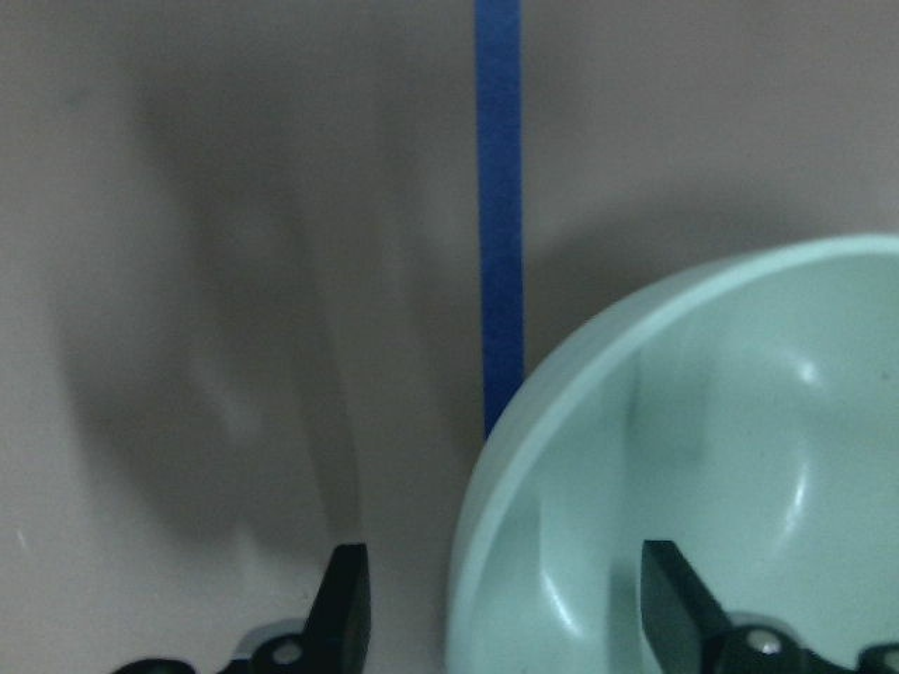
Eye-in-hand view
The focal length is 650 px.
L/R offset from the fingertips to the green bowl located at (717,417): right 5.2 cm
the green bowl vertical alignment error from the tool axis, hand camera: up 3.8 cm
